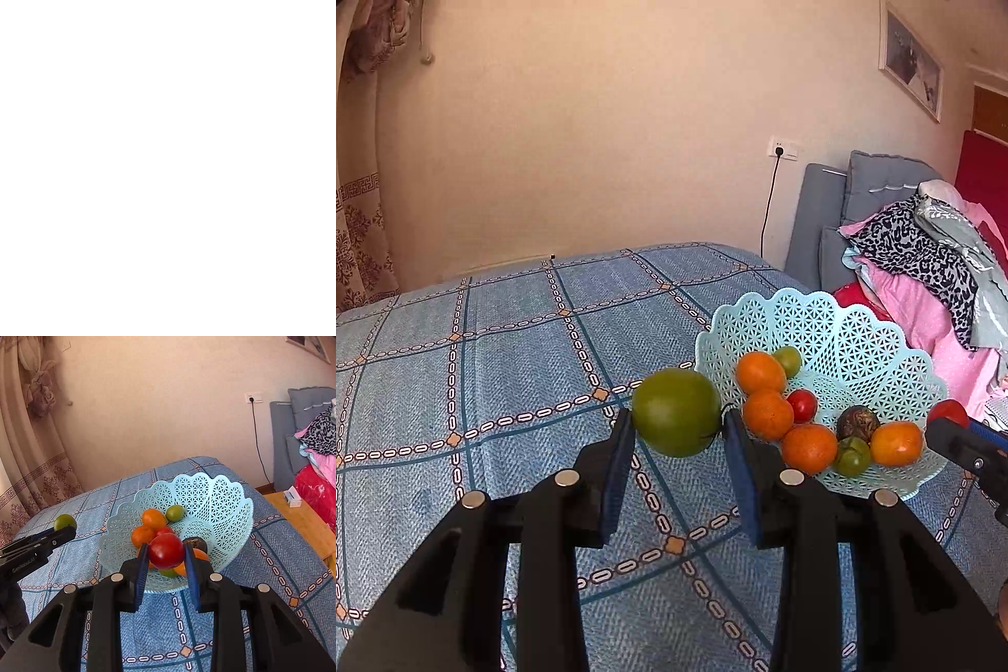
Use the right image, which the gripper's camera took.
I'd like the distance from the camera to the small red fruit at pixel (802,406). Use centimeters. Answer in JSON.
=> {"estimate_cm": 22.0}
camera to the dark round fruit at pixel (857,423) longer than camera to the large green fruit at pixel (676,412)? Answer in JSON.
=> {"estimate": true}
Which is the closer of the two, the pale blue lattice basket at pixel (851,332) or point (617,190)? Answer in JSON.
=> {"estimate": "pale blue lattice basket at pixel (851,332)"}
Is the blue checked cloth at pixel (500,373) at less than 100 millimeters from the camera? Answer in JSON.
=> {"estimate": false}
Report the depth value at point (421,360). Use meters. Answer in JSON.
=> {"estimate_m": 0.241}
